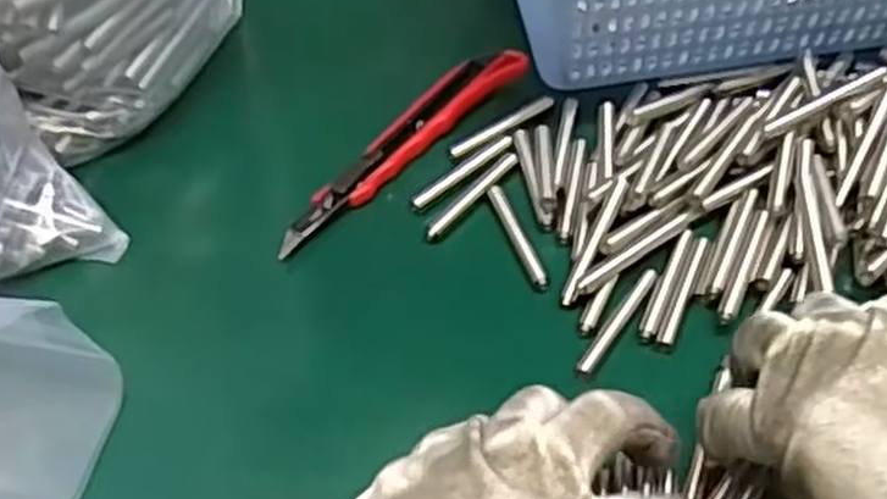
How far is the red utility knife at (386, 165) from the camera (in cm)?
43.8
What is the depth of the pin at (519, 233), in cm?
41.0
